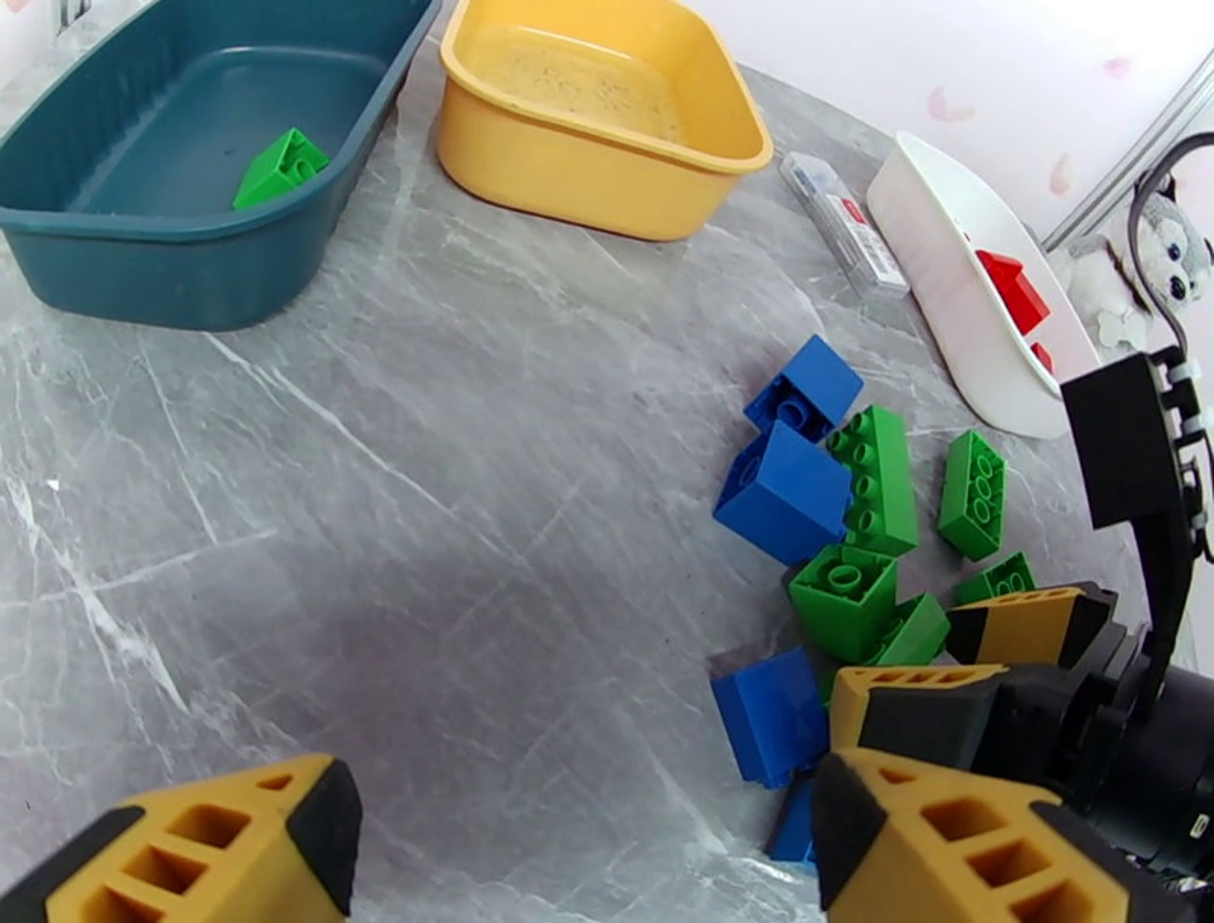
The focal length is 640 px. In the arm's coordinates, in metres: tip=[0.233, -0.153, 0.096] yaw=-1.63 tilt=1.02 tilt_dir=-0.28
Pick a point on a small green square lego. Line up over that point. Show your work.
Small green square lego: at (1009, 574)
Going straight down, the gripper lands at: (488, 788)
Error right in the image ≈ 0.254 m
Error up in the image ≈ 0.083 m
Image right, in the arm's axes = (cos(yaw), sin(yaw)) = (cos(-1.63), sin(-1.63)) = (-0.059, -0.998)
Image up, in the arm's axes = (-sin(yaw), cos(yaw)) = (0.998, -0.059)
Move = error right × image right + error up × image up = 0.254 × (-0.059, -0.998) + 0.083 × (0.998, -0.059) = (0.068, -0.258) m
New position = tip + move = (0.233, -0.153) + (0.068, -0.258) = (0.301, -0.411) m
Length of the move = √(0.068² + (-0.258)²) = 0.267 m
Lined up before moving (within 0.02 m)? 0.267 ≥ 0.02, so no
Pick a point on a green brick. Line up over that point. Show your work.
Green brick: at (844, 591)
Going straight down, the gripper lands at: (488, 788)
Error right in the image ≈ 0.120 m
Error up in the image ≈ 0.065 m
Image right, in the arm's axes = (cos(yaw), sin(yaw)) = (cos(-1.63), sin(-1.63)) = (-0.059, -0.998)
Image up, in the arm's axes = (-sin(yaw), cos(yaw)) = (0.998, -0.059)
Move = error right × image right + error up × image up = 0.120 × (-0.059, -0.998) + 0.065 × (0.998, -0.059) = (0.058, -0.124) m
New position = tip + move = (0.233, -0.153) + (0.058, -0.124) = (0.291, -0.277) m
Length of the move = √(0.058² + (-0.124)²) = 0.137 m
Lined up before moving (within 0.02 m)? 0.137 ≥ 0.02, so no
